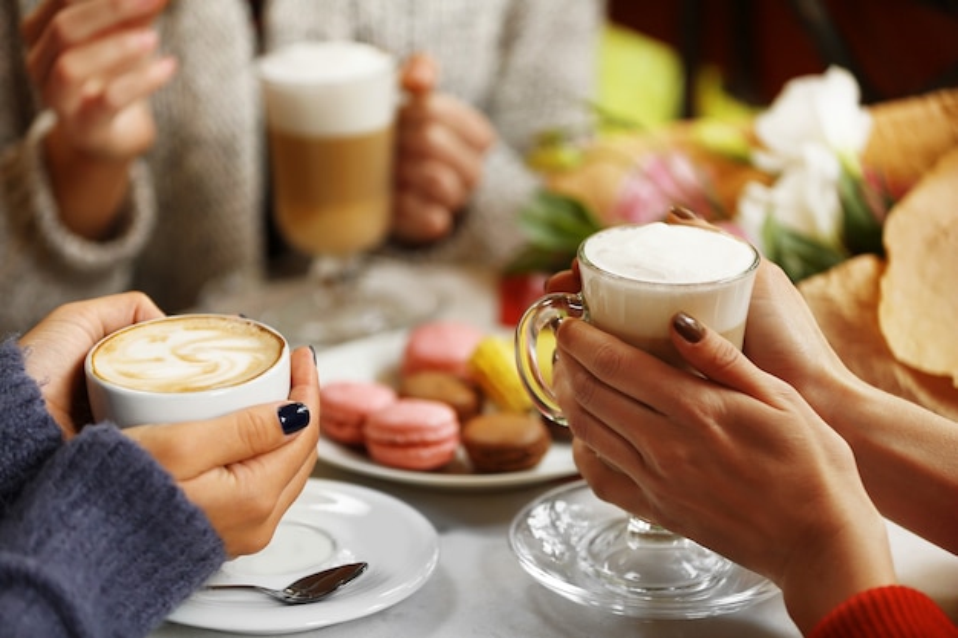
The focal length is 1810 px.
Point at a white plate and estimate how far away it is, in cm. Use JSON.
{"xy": [314, 550], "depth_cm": 83.8}
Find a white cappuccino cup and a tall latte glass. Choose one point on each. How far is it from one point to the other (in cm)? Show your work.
White cappuccino cup: at (185, 369), depth ≈ 78.6 cm
Tall latte glass: at (641, 322), depth ≈ 77.4 cm
Gap in the image plane ≈ 19.8 cm
Depth gap = 78.6 - 77.4 = 1.2 cm
Total distance = √(gap in the image plane² + depth gap²) = √(19.8² + 1.2²) = 19.8 cm
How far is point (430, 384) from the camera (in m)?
0.99
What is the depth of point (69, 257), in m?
1.23
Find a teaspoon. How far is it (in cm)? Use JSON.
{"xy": [306, 585], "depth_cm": 80.1}
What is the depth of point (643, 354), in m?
0.77
